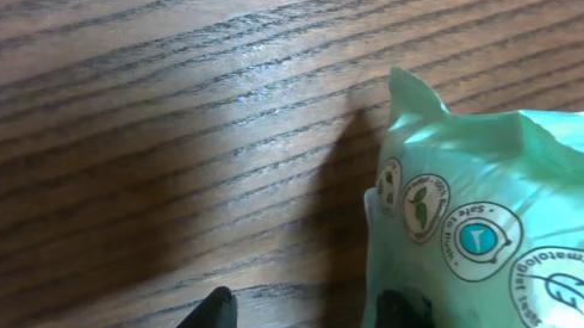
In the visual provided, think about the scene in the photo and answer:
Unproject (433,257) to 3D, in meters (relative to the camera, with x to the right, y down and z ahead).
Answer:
(0.029, 0.019, 0.077)

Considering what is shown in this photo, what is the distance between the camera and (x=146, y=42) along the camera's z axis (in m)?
0.105

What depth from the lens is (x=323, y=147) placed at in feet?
0.399

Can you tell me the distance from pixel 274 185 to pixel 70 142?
5.6 centimetres

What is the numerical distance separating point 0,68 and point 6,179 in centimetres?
2.7

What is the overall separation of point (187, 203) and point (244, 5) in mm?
59

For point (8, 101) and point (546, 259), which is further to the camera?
point (8, 101)

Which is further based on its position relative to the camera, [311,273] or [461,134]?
[311,273]

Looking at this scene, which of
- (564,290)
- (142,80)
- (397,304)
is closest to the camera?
(564,290)

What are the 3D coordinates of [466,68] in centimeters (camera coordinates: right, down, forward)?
(6.1, -3.3, 13.4)

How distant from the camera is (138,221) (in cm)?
10.8

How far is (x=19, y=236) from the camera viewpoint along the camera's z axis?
101 mm

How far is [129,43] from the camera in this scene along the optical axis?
10.4 cm

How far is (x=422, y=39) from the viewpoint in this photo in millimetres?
128

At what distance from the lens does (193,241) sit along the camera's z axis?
0.370ft

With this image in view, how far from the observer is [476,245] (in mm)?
70

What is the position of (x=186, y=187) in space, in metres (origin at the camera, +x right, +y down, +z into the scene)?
(-0.030, 0.007, 0.111)

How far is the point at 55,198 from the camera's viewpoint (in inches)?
4.03

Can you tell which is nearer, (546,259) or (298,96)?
(546,259)

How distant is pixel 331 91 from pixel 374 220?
0.042m

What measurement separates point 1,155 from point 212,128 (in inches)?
2.04

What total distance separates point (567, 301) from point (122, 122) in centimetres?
10.6

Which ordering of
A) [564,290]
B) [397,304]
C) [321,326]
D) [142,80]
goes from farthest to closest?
1. [321,326]
2. [142,80]
3. [397,304]
4. [564,290]
